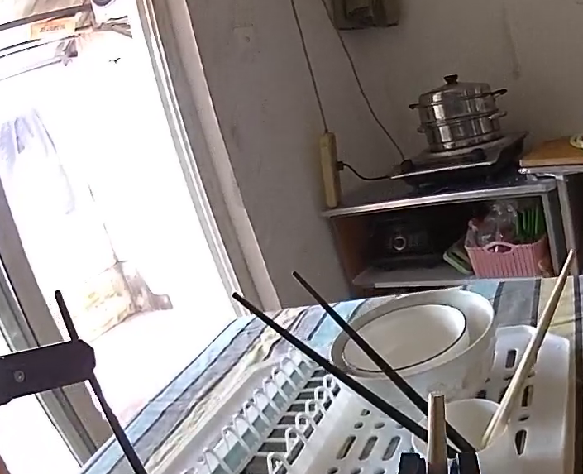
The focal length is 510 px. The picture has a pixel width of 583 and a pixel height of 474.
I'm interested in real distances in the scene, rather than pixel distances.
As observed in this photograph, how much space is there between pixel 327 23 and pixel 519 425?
62.97 inches

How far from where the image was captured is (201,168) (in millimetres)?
1437

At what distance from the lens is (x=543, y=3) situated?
4.559 feet

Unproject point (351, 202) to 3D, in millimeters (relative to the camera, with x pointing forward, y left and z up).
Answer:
(1590, -185, 109)

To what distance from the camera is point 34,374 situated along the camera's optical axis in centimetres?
19.1

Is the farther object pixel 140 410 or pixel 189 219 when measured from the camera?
pixel 189 219

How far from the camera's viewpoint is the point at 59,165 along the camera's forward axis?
272.3 cm

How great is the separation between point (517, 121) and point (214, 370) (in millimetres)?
1347

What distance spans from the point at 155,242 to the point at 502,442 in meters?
3.228

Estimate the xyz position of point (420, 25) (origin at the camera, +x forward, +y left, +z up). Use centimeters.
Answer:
(168.3, -40.8, 77.4)

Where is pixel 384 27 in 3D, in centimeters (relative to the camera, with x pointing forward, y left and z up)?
(177.1, -29.4, 78.8)

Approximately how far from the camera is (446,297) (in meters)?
0.483

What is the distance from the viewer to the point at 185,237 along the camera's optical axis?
62.90 inches

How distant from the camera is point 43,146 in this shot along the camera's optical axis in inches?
104.53

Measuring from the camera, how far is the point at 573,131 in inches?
56.95

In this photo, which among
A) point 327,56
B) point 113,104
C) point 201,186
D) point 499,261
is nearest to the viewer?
point 499,261

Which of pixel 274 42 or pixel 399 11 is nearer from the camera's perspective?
pixel 274 42

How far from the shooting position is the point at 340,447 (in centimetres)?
43.3

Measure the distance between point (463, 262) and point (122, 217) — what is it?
2.621 meters

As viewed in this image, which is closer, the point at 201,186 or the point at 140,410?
the point at 140,410

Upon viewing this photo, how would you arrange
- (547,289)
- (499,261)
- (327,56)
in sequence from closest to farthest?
(547,289) < (499,261) < (327,56)

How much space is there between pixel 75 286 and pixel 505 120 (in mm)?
3099

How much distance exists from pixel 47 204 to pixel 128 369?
1.078m
